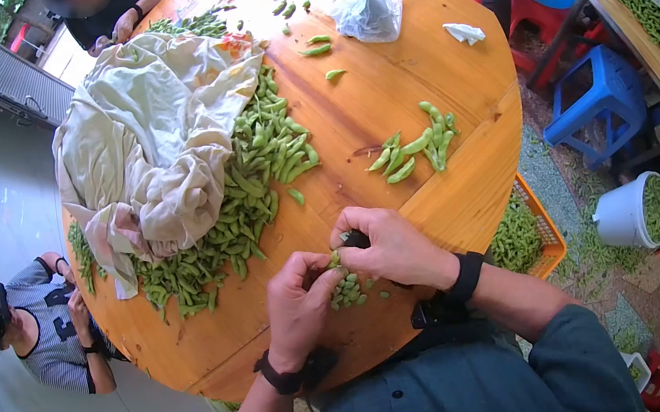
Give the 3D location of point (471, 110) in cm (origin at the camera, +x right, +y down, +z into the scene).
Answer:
(20.0, -13.3, 33.6)

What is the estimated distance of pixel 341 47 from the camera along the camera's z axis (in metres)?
0.401

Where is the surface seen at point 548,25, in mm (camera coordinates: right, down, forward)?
(975, -787, 719)

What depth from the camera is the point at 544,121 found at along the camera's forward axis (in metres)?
0.966

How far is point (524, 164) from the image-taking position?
97.7 cm

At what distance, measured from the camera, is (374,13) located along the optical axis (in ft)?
1.080

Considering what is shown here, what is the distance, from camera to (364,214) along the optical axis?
0.928ft

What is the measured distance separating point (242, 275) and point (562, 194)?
130.6cm

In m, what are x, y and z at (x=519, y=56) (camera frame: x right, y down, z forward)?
(1.016, -0.787, 1.044)

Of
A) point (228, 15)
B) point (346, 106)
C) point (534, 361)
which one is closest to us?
point (534, 361)

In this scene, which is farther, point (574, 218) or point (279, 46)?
point (574, 218)

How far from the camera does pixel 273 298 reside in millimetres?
271

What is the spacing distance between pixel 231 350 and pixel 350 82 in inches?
17.86

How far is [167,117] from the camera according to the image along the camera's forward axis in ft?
1.154

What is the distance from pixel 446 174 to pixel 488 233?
0.318 feet

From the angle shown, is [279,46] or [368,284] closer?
[368,284]

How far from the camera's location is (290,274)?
27.5 cm

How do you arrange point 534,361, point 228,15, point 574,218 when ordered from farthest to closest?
point 574,218 > point 228,15 > point 534,361

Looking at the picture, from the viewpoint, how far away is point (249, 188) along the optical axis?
35.2 centimetres

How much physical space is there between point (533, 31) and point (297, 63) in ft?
5.026

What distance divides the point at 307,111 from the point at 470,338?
1.304 feet

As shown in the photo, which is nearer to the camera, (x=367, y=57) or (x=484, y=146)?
(x=484, y=146)

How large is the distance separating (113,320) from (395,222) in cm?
63.2
